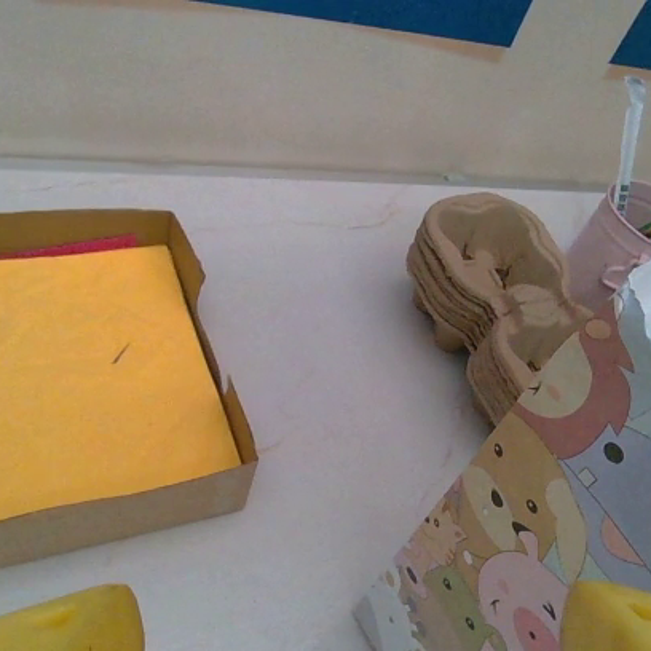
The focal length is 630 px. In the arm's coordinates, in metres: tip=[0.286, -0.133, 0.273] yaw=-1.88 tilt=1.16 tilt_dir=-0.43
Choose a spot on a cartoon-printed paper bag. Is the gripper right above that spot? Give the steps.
Cartoon-printed paper bag: at (595, 528)
Going straight down, the gripper lands: below the picture
Error right in the picture ≈ 0.090 m
Error up in the picture ≈ 0.051 m
Picture right, in the arm's axes = (cos(yaw), sin(yaw)) = (cos(-1.88), sin(-1.88)) = (-0.304, -0.953)
Picture up, in the arm's axes = (-sin(yaw), cos(yaw)) = (0.953, -0.304)
Move = error right * picture right + error up * picture up = 0.090 * (-0.304, -0.953) + 0.051 * (0.953, -0.304) = (0.021, -0.101) m
New position = tip + move = (0.286, -0.133) + (0.021, -0.101) = (0.307, -0.234) m
Distance to move = sqrt(0.021^2 + (-0.101)^2) = 0.103 m
Lined up (within 0.02 m)? 0.103 >= 0.02, so no
